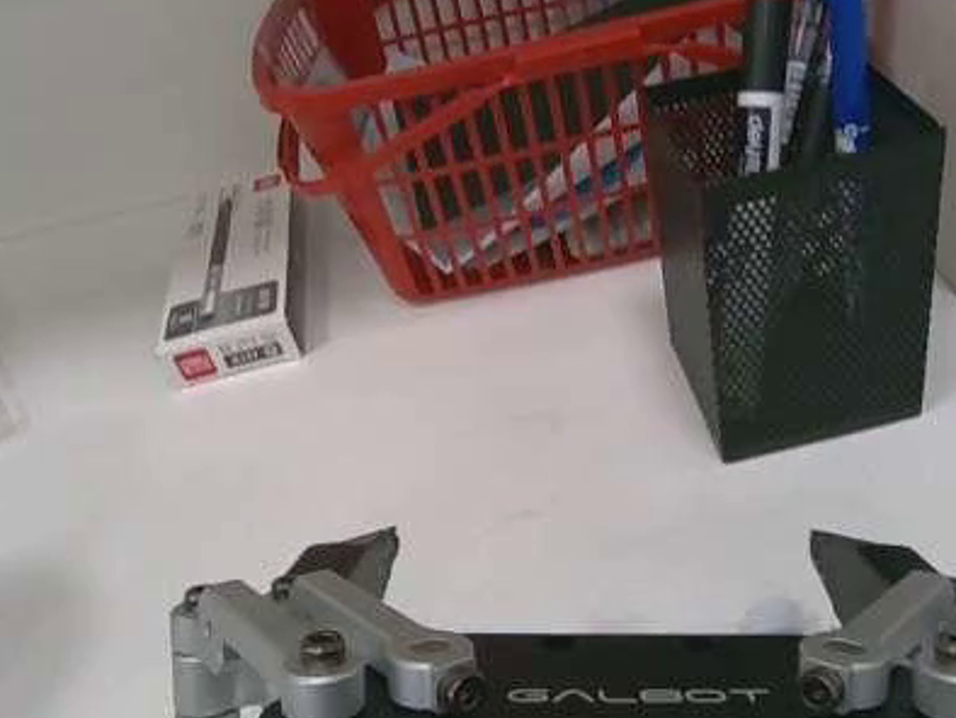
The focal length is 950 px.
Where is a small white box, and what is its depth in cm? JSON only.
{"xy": [231, 280], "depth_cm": 43.5}
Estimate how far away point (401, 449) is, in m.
0.361
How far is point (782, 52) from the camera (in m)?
0.302
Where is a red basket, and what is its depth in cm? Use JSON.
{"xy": [520, 61], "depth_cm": 33.5}
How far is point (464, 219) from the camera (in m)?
0.395
